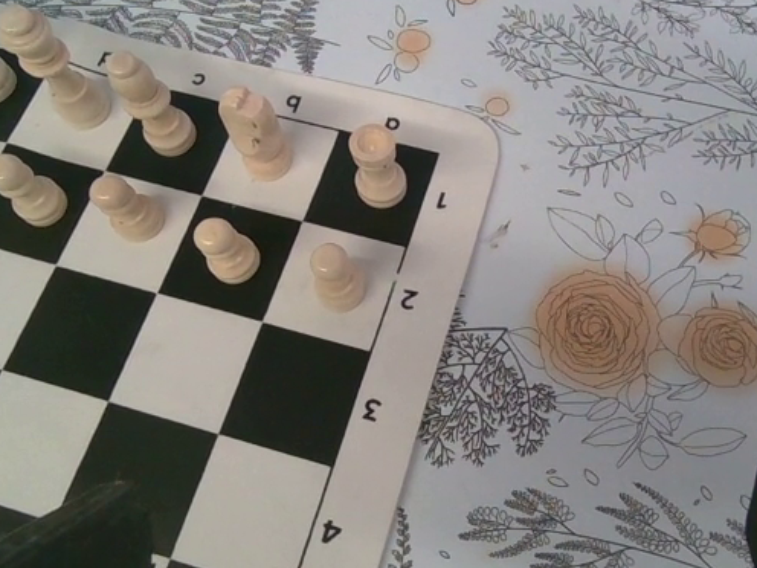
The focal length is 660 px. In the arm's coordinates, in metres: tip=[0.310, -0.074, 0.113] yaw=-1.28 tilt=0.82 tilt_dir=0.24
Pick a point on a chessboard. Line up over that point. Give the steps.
Chessboard: at (40, 362)
Spot straight below the gripper: (451, 530)
Error right in the picture: about -0.131 m
Error up in the picture: about 0.050 m
Picture right, in the arm's axes = (cos(yaw), sin(yaw)) = (cos(-1.28), sin(-1.28)) = (0.287, -0.958)
Picture up, in the arm's axes = (-sin(yaw), cos(yaw)) = (0.958, 0.287)
Move = error right * picture right + error up * picture up = -0.131 * (0.287, -0.958) + 0.050 * (0.958, 0.287) = (0.010, 0.140) m
Goal = tip + move = (0.310, -0.074) + (0.010, 0.140) = (0.320, 0.066) m
Distance to move = sqrt(0.010^2 + 0.140^2) = 0.140 m
Lined up before the move (within 0.02 m)? 0.140 >= 0.02, so no
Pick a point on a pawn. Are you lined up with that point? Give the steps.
Pawn: at (135, 211)
Spot straight below the gripper: (451, 530)
Error right in the picture: about -0.102 m
Error up in the picture: about 0.096 m
Picture right, in the arm's axes = (cos(yaw), sin(yaw)) = (cos(-1.28), sin(-1.28)) = (0.287, -0.958)
Picture up, in the arm's axes = (-sin(yaw), cos(yaw)) = (0.958, 0.287)
Move = error right * picture right + error up * picture up = -0.102 * (0.287, -0.958) + 0.096 * (0.958, 0.287) = (0.063, 0.125) m
Goal = tip + move = (0.310, -0.074) + (0.063, 0.125) = (0.373, 0.051) m
Distance to move = sqrt(0.063^2 + 0.125^2) = 0.140 m
Lined up (within 0.02 m)? 0.140 >= 0.02, so no
